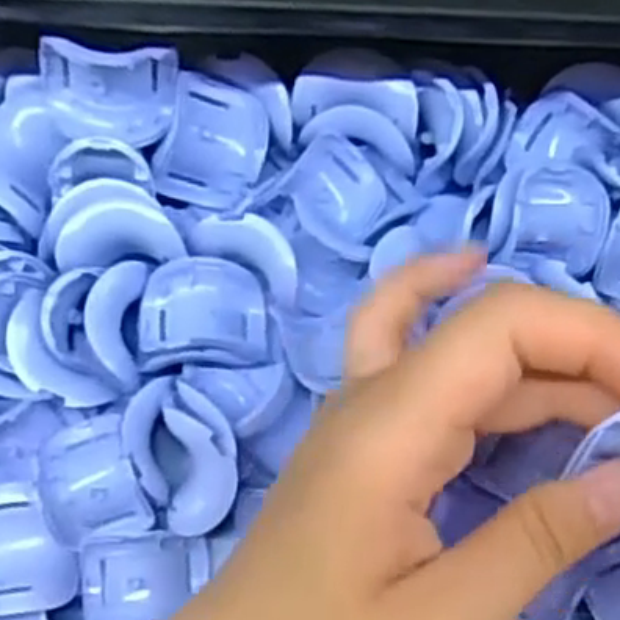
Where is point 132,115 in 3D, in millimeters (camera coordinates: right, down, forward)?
(-51, -56, 326)

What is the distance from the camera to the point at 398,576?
21.1cm

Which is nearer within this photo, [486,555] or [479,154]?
[486,555]

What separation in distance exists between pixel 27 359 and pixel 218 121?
0.092 metres

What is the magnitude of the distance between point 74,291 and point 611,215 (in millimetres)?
159

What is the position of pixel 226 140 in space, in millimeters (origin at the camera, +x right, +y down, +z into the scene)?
(-25, -51, 336)

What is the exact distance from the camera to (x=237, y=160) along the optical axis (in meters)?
0.337

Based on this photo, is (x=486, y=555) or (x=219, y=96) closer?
(x=486, y=555)

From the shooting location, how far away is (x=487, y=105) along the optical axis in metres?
0.327

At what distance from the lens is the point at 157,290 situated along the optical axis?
1.078 ft

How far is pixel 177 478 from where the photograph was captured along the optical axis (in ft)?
1.039

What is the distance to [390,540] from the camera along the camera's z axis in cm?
20.7

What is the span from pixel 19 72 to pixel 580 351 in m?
0.211

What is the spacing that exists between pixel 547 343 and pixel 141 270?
0.524 feet

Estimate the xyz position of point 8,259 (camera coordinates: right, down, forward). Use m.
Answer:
(-0.085, -0.014, 0.315)

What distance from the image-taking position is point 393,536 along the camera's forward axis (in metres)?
0.207

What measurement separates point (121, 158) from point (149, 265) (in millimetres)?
32

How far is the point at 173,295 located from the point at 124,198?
0.031 meters

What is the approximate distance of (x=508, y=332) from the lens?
0.663ft

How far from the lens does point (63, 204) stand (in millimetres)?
324
